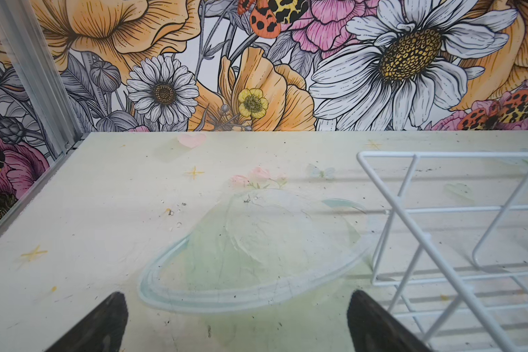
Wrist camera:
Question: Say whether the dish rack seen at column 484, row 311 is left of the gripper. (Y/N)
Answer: N.

